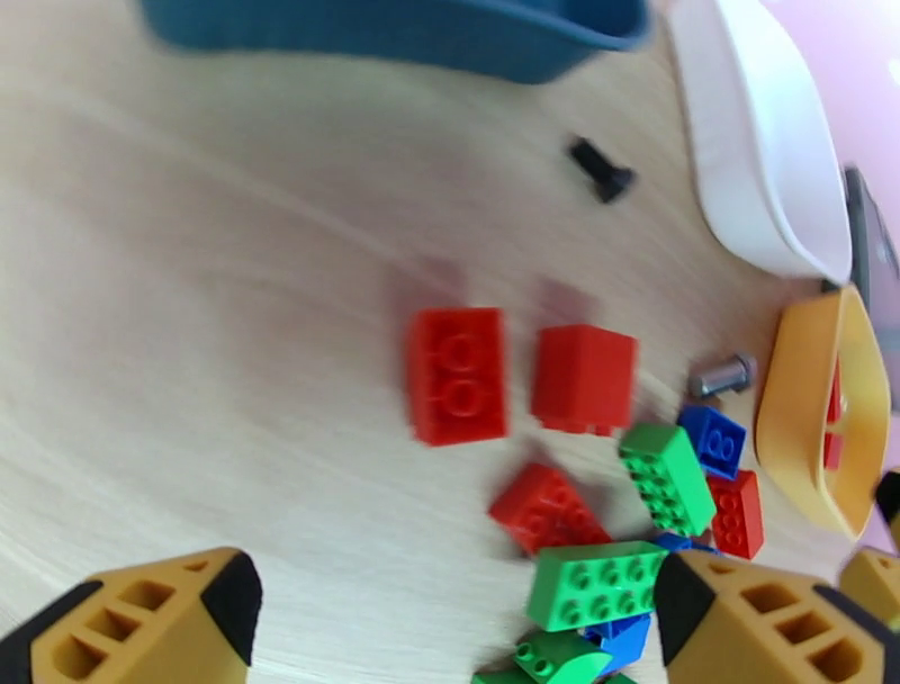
[request] On a round trip from its current spot to the screw at 611,179 and back, does the gripper's return leg head left in the camera view?
[reply] yes
[request] In a top-bottom mirrored copy of this photo, which side shows the screw at 611,179, left or right?
[reply] right
